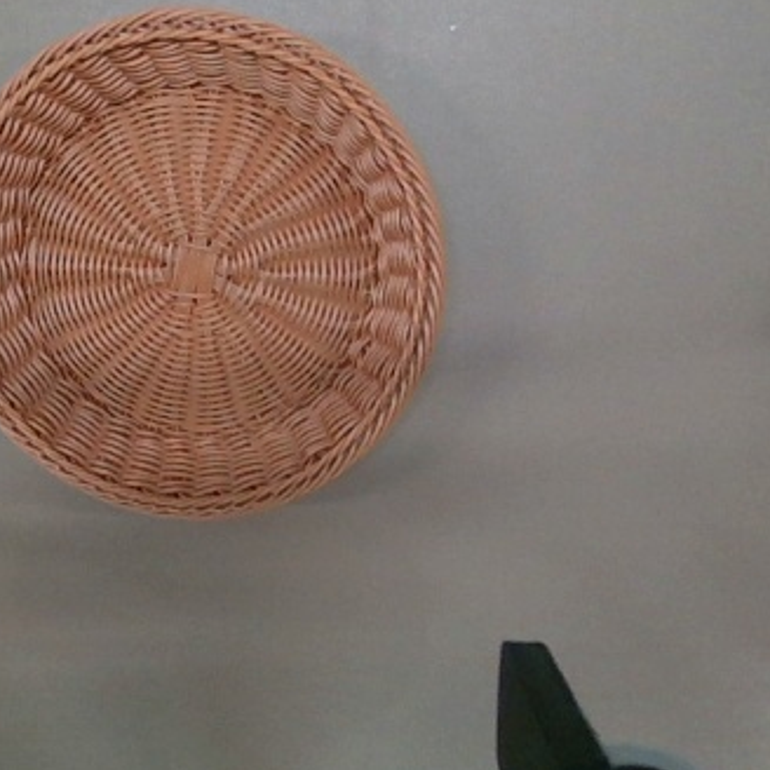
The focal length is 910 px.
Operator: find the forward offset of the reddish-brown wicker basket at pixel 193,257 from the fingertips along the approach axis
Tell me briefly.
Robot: Roughly 414 millimeters ahead of the tips.
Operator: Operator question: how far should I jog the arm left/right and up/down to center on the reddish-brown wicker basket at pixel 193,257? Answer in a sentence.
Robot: Go 55 millimeters left and 51 millimeters up.
